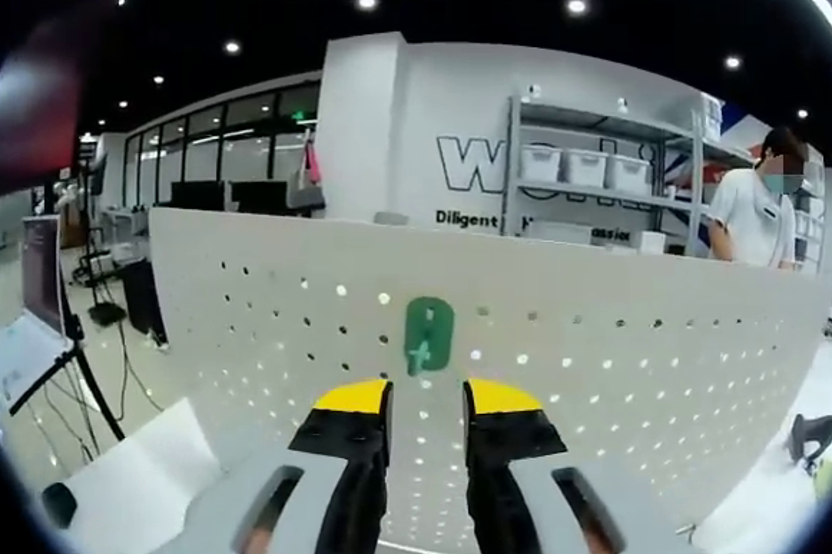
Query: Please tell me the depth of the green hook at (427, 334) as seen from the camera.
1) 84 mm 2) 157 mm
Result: 2
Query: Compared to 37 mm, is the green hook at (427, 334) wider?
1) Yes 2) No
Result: 2
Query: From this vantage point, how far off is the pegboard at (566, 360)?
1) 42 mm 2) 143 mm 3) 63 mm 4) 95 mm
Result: 2
